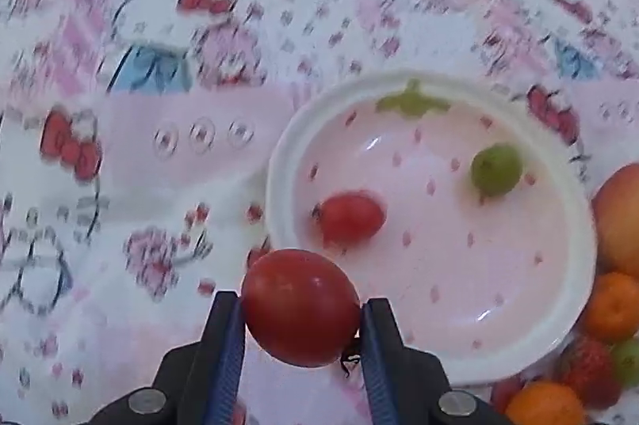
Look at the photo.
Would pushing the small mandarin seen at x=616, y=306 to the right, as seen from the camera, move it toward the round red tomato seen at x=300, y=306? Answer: no
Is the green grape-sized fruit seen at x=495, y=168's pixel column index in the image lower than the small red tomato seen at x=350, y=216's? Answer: no
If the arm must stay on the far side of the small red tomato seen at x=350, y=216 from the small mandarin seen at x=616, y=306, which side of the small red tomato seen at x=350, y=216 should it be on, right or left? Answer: left
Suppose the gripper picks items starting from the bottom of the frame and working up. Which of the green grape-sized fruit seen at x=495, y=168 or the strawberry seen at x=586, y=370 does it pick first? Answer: the strawberry
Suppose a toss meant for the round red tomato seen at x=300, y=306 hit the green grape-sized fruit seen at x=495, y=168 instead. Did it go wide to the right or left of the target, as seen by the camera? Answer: right
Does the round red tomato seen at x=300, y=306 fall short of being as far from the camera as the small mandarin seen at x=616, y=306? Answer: yes
